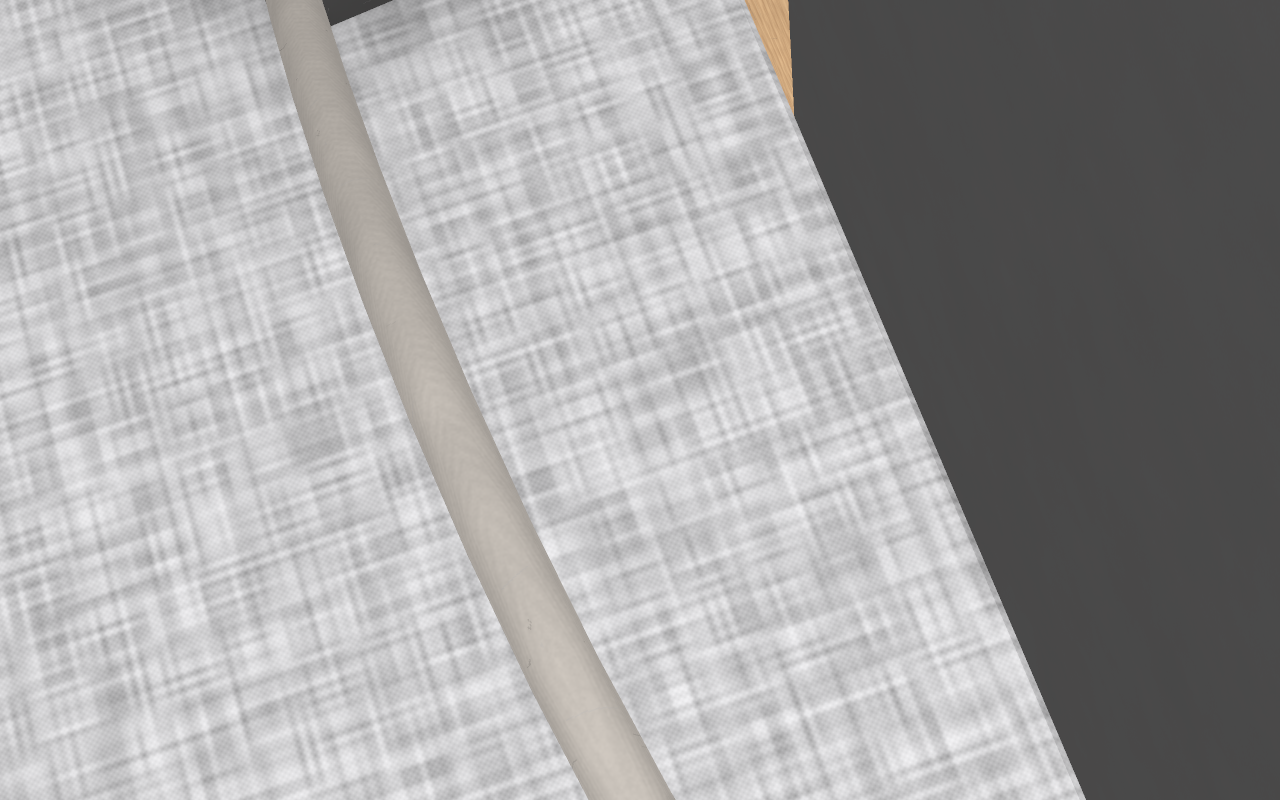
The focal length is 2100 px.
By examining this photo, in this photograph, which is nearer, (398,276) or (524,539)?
(524,539)

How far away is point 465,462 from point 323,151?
87 mm

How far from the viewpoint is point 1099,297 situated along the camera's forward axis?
701mm

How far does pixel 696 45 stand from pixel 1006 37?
0.351ft

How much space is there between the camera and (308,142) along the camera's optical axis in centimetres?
42.2

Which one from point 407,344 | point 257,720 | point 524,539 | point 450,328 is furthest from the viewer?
point 450,328

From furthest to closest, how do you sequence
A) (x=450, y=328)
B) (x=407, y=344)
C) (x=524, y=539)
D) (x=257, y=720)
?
(x=450, y=328), (x=257, y=720), (x=407, y=344), (x=524, y=539)

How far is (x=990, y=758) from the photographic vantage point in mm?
582

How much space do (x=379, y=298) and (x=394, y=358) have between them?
14 millimetres

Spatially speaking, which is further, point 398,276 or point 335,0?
point 335,0

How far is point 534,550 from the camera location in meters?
0.35

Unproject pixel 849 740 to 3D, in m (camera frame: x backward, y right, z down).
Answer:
(-0.588, 0.059, 0.095)

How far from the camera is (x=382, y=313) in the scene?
1.257ft

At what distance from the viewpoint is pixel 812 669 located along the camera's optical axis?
59.7 centimetres

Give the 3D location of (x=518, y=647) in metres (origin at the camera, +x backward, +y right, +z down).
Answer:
(-0.345, -0.020, 0.041)

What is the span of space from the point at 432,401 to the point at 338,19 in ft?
1.17

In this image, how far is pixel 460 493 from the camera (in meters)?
0.36

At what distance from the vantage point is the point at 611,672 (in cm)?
60.2

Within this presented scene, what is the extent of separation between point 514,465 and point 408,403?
0.851 ft

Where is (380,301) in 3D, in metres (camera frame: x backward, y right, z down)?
(-0.385, -0.047, -0.018)

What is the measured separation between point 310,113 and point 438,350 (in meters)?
0.07

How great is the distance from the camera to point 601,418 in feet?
2.08

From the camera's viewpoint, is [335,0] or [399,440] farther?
[335,0]
